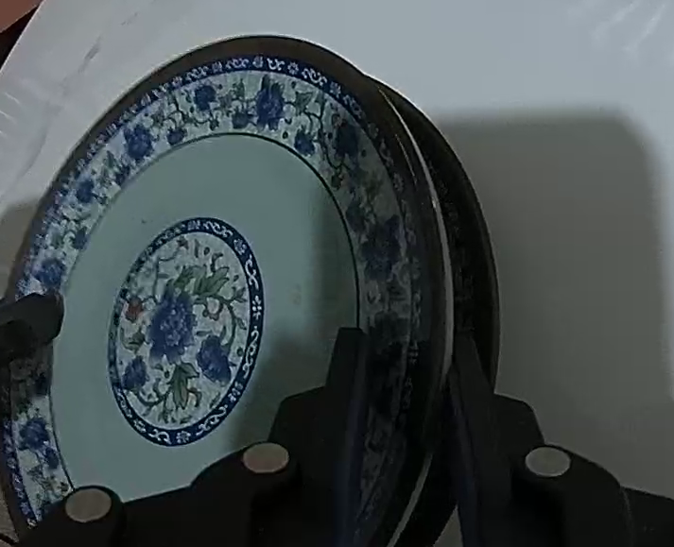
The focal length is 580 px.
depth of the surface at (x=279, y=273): 168 mm
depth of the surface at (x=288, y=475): 81 mm
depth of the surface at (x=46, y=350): 215 mm
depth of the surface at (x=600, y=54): 155 mm
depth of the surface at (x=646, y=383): 126 mm
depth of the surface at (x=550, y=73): 163 mm
